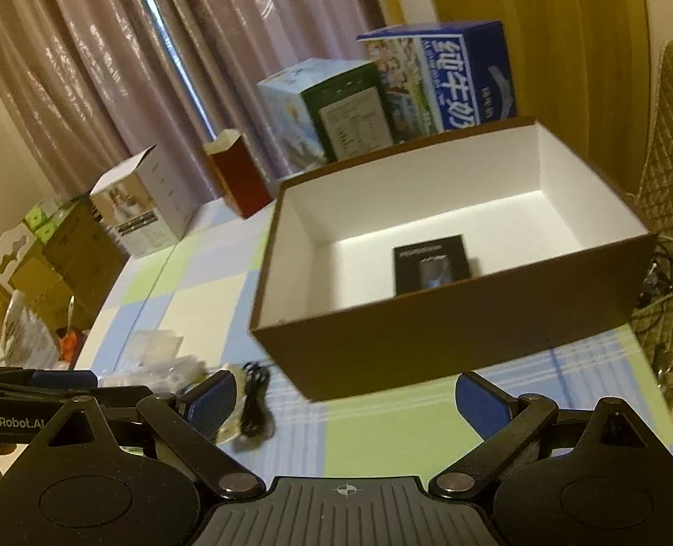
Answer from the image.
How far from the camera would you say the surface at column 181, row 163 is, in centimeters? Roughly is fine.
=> About 155 centimeters.
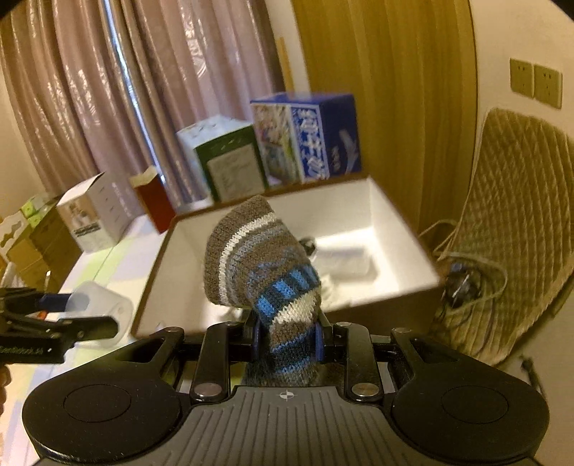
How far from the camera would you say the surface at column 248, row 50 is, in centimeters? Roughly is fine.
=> About 109 centimeters.
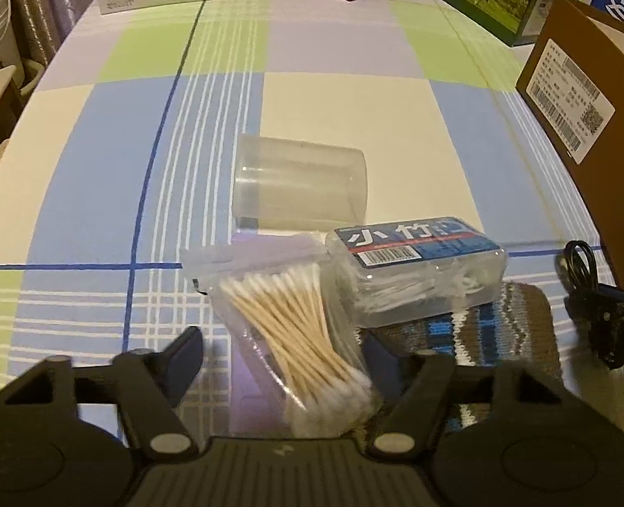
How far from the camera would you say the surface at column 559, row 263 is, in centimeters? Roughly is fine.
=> About 23 centimeters.
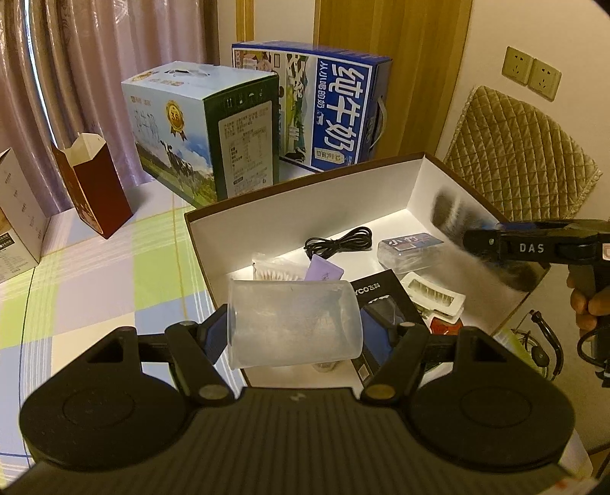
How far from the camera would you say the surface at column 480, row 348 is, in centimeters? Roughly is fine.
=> About 8 centimeters.
